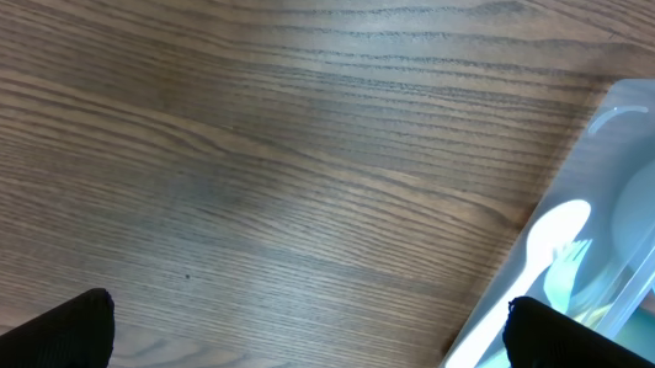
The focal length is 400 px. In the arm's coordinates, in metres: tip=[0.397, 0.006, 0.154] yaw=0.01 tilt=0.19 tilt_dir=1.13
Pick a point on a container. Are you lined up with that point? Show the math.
Container: pixel (633, 169)
Where the gripper would land: (290, 148)
Error right in the picture: about 0.233 m
Error up in the picture: about -0.014 m
Picture right, in the arm's axes = (cos(yaw), sin(yaw)) = (cos(0.01), sin(0.01)) = (1.000, 0.010)
Picture up, in the arm's axes = (-sin(yaw), cos(yaw)) = (-0.010, 1.000)
Move = error right * picture right + error up * picture up = 0.233 * (1.000, 0.010) + (-0.014) * (-0.010, 1.000) = (0.233, -0.012) m
Target = tip + move = (0.397, 0.006) + (0.233, -0.012) = (0.630, -0.006) m
Length of the move = sqrt(0.233^2 + (-0.012)^2) = 0.233 m
Lined up (within 0.02 m)? 0.233 >= 0.02, so no
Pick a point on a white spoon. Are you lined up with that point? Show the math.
White spoon: pixel (555, 228)
Where the gripper would land: (290, 148)
Error right in the picture: about 0.182 m
Error up in the picture: about -0.055 m
Picture right, in the arm's axes = (cos(yaw), sin(yaw)) = (cos(0.01), sin(0.01)) = (1.000, 0.010)
Picture up, in the arm's axes = (-sin(yaw), cos(yaw)) = (-0.010, 1.000)
Move = error right * picture right + error up * picture up = 0.182 * (1.000, 0.010) + (-0.055) * (-0.010, 1.000) = (0.183, -0.053) m
Target = tip + move = (0.397, 0.006) + (0.183, -0.053) = (0.580, -0.047) m
Length of the move = sqrt(0.183^2 + (-0.053)^2) = 0.191 m
Lined up (within 0.02 m)? 0.191 >= 0.02, so no
